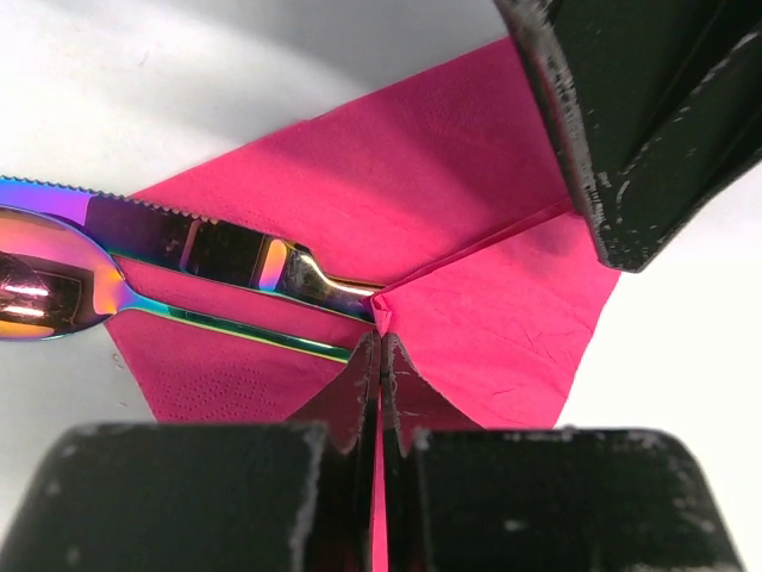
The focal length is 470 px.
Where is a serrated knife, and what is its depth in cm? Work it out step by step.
Position in the image: (203, 244)
Edge pixels: (181, 270), (195, 215)
Span in pixels = sqrt((195 - 181)**2 + (270 - 215)**2) = 57 px
Real span ~ 1.8 cm
Distance = focal length * real span / span in pixels = 470 * 1.8 / 57 = 14.8 cm
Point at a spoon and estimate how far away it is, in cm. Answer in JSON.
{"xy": [48, 291], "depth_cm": 12.8}
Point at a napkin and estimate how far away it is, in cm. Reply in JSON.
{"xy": [476, 203], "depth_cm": 16.6}
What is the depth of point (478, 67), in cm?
16.3
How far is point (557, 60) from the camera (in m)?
0.087
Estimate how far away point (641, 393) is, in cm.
18.8
